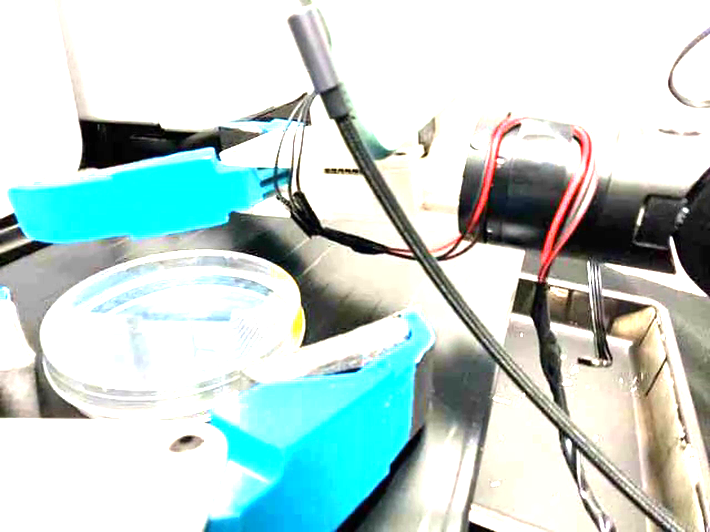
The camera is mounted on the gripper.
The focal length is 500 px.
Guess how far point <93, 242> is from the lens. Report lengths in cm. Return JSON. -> {"value_cm": 28.1}
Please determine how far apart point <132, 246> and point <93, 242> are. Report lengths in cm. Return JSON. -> {"value_cm": 2.2}
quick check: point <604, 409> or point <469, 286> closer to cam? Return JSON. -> {"value": "point <469, 286>"}
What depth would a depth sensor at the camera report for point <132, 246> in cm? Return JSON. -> {"value_cm": 27.9}
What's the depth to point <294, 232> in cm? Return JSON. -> {"value_cm": 30.5}
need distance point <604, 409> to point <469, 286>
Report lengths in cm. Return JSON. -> {"value_cm": 22.5}
